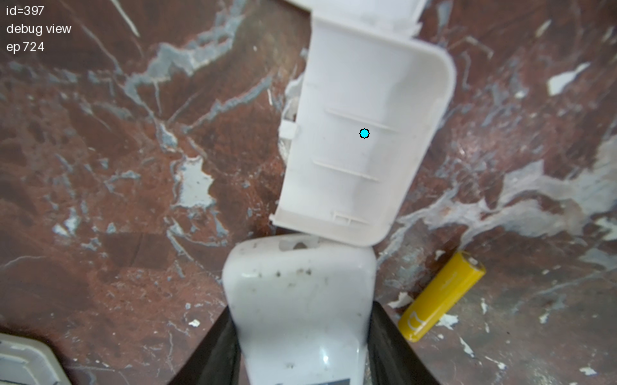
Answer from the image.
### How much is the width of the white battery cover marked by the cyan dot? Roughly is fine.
about 0.04 m

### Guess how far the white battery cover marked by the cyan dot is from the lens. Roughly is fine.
about 0.07 m

